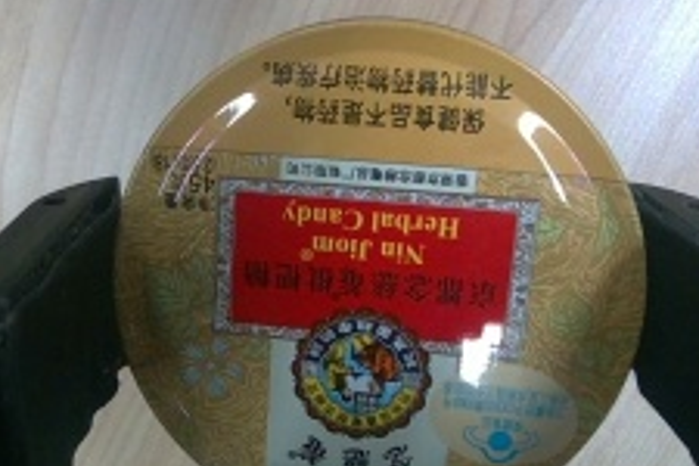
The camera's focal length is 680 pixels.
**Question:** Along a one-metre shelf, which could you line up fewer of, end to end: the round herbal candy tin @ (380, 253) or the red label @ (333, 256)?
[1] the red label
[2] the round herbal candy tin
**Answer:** 2

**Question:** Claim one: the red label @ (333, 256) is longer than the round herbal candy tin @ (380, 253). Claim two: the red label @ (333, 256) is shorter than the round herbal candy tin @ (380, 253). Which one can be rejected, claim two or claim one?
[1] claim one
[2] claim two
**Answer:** 1

